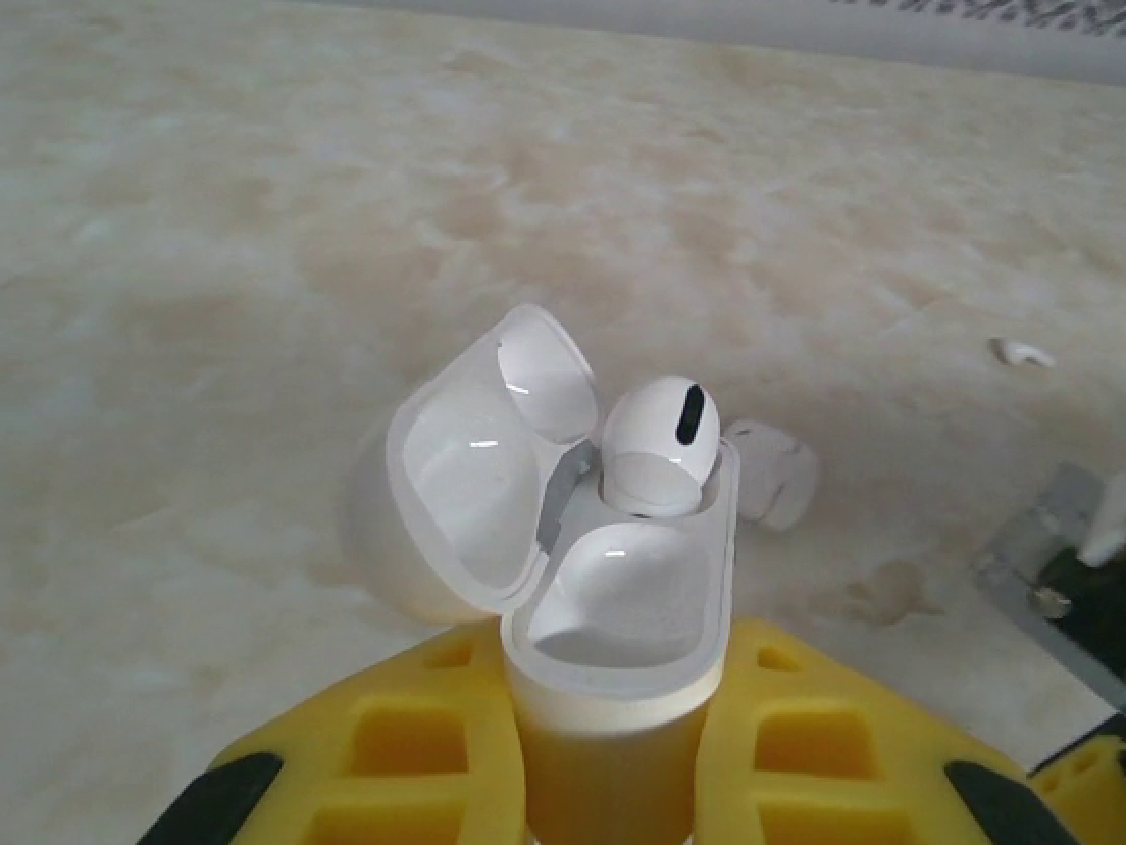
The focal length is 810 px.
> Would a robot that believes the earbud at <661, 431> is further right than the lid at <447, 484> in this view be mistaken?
no
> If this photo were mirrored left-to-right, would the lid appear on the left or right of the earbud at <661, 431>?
right
